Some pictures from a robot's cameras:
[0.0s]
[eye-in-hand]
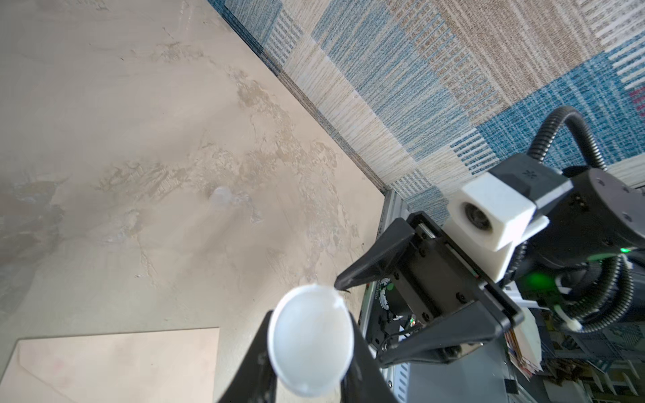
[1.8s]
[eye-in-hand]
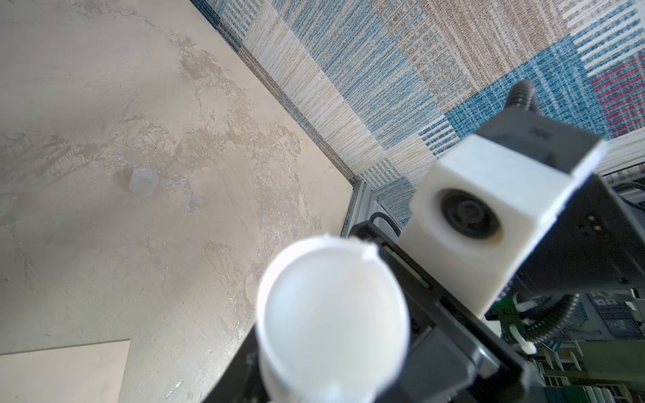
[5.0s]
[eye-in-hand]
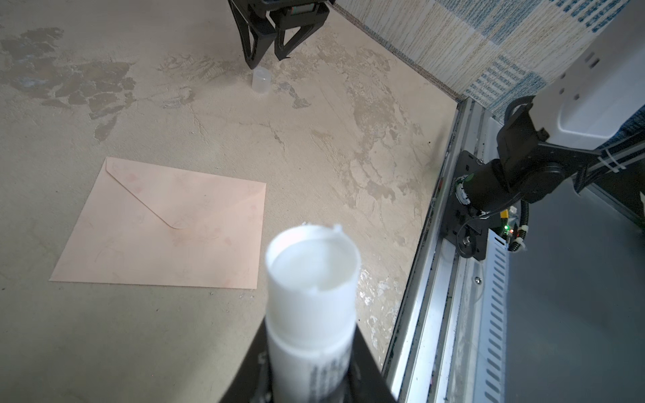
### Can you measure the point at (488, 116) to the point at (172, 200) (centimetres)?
67.1 cm.

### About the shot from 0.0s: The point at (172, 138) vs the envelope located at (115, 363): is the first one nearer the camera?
No.

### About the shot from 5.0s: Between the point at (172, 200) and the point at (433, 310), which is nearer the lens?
The point at (172, 200).

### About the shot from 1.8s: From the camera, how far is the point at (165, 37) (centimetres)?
38.7 cm.

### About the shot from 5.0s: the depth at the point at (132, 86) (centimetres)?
27.8 cm.

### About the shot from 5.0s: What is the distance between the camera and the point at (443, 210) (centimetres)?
35.2 cm.

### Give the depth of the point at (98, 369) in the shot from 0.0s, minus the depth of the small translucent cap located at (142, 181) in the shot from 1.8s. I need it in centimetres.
-7.5 cm.

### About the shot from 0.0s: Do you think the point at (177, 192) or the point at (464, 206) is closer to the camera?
The point at (464, 206).

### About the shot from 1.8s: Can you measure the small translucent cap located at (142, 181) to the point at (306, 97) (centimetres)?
41.1 cm.

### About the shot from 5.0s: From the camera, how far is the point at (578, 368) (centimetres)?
29.9 cm.

